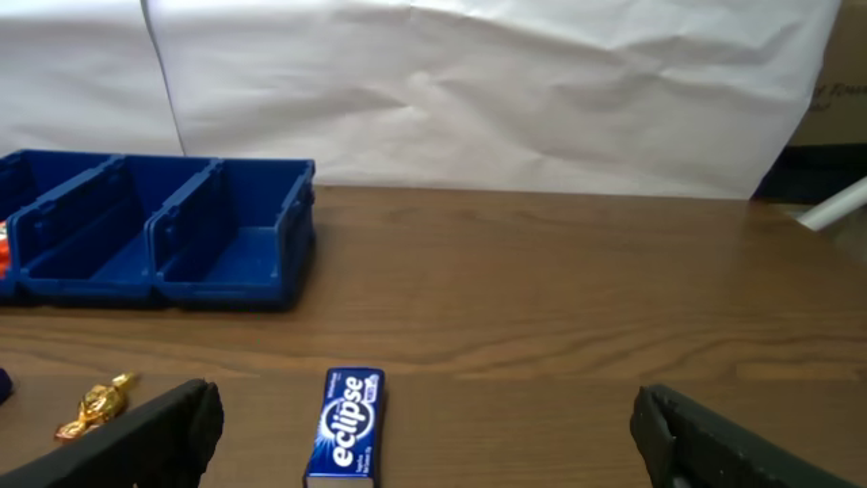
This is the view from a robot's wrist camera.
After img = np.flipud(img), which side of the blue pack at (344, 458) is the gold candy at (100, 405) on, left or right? left
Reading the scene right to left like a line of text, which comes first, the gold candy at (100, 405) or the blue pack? the blue pack
